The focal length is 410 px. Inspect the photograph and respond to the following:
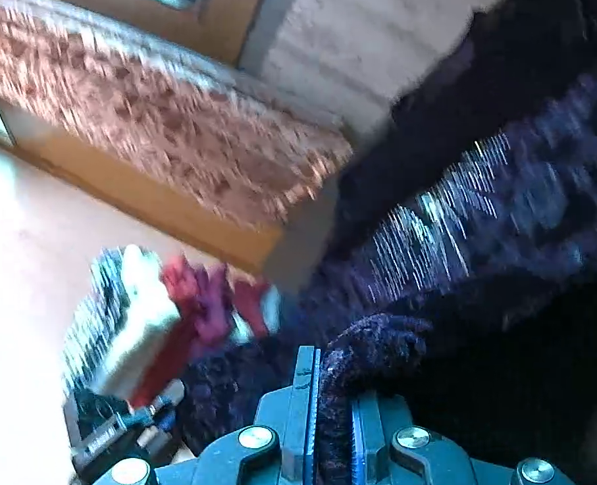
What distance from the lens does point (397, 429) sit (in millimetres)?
79

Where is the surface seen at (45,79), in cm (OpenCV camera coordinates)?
(-65.2, -41.0, 81.0)

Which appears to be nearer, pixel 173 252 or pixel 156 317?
pixel 156 317

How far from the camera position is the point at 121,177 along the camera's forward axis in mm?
1674

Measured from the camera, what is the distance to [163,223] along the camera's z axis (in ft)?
6.33

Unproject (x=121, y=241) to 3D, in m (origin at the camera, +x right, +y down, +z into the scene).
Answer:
(-0.897, -0.008, 1.887)

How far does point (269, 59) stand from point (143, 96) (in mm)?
292

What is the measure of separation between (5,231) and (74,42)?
140.8 cm

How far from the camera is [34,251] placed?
1676mm

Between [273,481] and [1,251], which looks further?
[1,251]

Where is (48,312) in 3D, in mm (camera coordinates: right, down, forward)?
(-1198, 324, 1618)

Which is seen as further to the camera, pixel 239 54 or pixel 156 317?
pixel 239 54

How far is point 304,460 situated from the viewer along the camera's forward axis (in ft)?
0.24

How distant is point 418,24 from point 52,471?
2087 mm

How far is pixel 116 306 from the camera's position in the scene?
54.7 centimetres

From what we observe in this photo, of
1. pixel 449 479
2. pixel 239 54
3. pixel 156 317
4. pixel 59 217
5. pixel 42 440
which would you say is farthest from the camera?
pixel 59 217

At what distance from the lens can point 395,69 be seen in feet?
2.34

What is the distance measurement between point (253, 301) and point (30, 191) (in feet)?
5.71

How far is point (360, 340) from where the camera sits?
99 millimetres

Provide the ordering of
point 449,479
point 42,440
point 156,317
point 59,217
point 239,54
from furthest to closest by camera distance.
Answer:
point 59,217
point 42,440
point 239,54
point 156,317
point 449,479

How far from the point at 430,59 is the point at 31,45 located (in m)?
0.90

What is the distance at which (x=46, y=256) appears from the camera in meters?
1.70
